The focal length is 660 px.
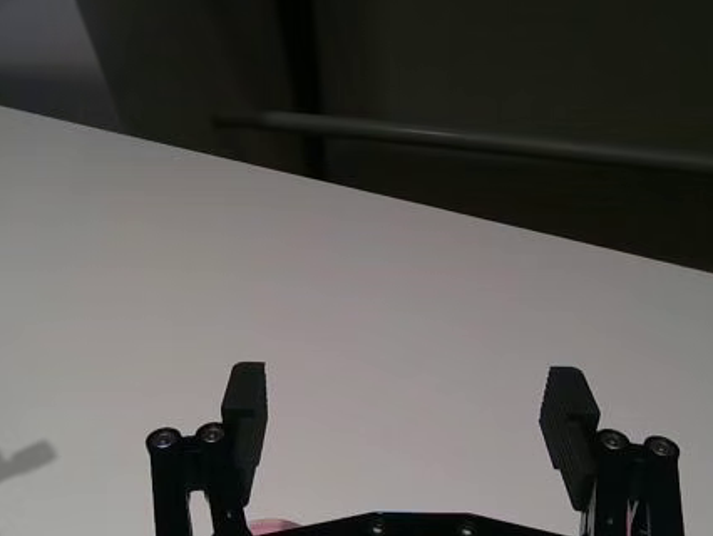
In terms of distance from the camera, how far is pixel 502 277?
1.373 feet

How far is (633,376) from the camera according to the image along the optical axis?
0.356 meters

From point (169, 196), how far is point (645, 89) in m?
0.635

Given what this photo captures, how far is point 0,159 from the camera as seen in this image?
0.569 m

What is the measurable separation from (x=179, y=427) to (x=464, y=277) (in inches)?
7.69

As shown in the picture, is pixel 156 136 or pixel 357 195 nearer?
pixel 357 195

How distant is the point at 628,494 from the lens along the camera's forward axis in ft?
0.429

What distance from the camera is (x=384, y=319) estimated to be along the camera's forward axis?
402mm

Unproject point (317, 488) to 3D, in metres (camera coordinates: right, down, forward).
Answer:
(-0.020, 0.110, 0.325)

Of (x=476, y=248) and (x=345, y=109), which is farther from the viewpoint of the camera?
(x=345, y=109)

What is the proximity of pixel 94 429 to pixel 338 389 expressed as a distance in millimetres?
137

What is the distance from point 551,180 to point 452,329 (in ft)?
1.956

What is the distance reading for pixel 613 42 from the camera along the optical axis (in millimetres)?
818

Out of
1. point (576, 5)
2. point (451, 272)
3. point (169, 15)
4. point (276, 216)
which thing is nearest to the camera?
point (451, 272)

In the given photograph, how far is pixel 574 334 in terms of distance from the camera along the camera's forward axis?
0.381m

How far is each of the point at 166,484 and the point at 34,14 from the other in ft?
2.018

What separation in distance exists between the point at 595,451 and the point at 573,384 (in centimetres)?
2.3

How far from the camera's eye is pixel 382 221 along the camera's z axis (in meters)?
0.468

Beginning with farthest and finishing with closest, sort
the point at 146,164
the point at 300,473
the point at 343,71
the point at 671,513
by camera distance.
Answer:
the point at 343,71
the point at 146,164
the point at 300,473
the point at 671,513

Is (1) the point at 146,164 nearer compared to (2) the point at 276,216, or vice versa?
(2) the point at 276,216

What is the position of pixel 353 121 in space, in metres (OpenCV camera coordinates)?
(-0.003, -0.168, 0.772)

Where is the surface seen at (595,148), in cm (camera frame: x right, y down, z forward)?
(25.8, -12.9, 71.8)

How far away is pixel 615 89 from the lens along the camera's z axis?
86.0 centimetres
